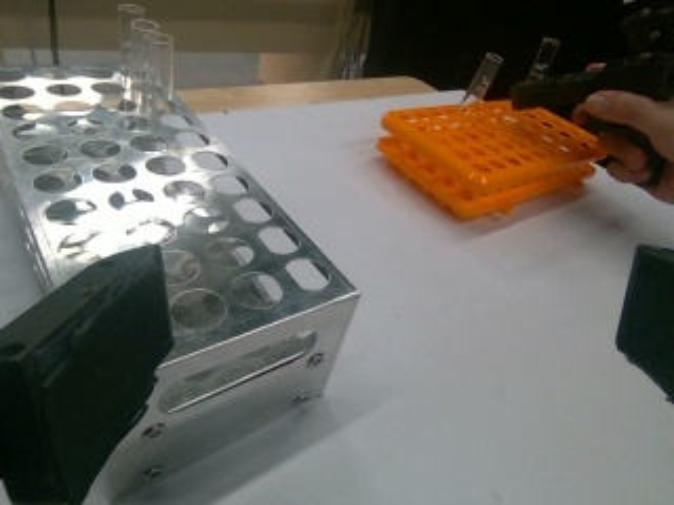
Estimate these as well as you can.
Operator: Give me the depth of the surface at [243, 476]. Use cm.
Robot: 19.3
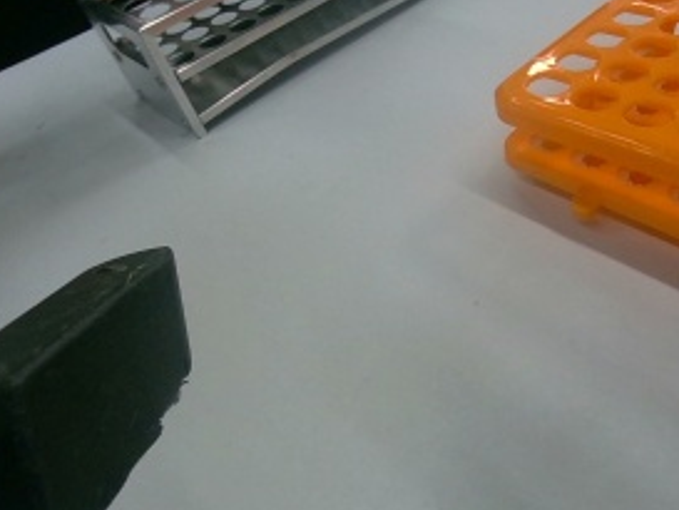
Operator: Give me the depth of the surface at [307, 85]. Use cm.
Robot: 37.7
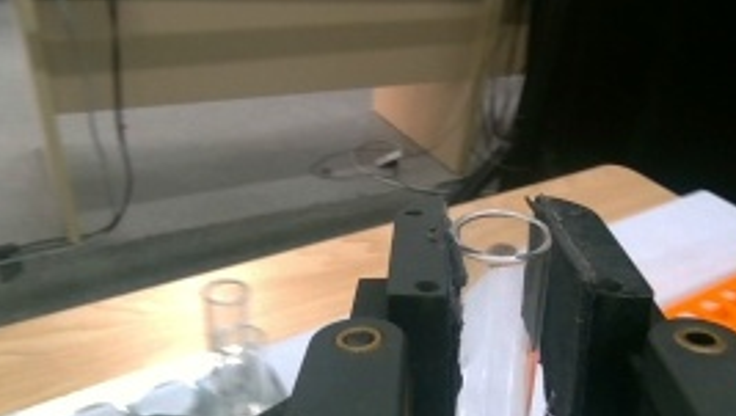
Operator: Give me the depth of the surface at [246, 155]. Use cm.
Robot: 203.1
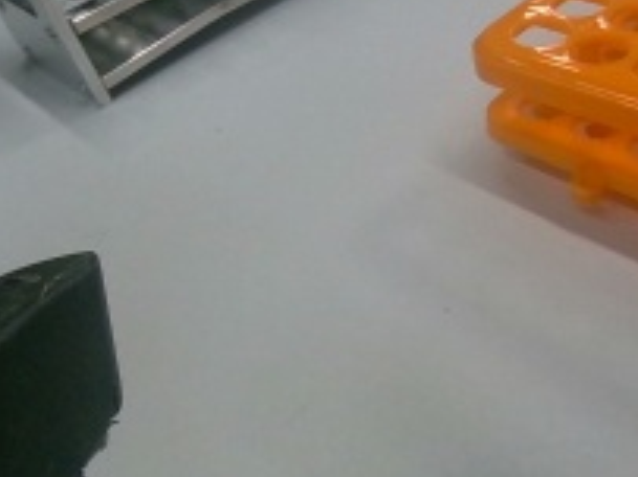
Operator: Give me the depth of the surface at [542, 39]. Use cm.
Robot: 23.3
